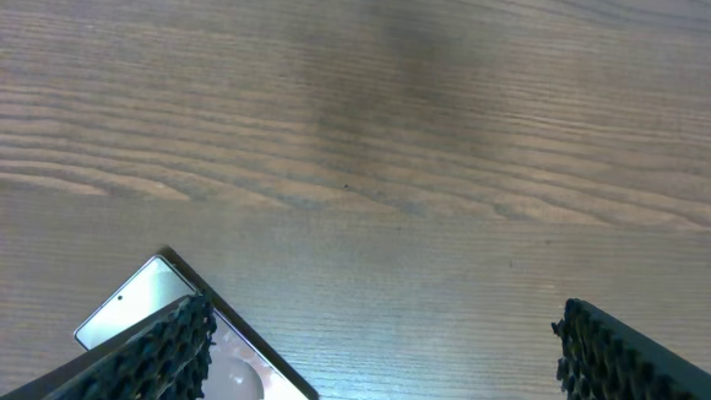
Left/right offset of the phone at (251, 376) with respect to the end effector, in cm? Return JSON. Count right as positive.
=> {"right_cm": -10.0}
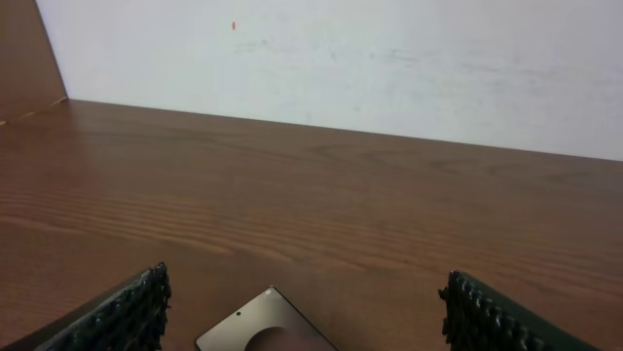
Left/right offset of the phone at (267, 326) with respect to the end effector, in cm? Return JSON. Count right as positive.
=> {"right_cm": -3.6}
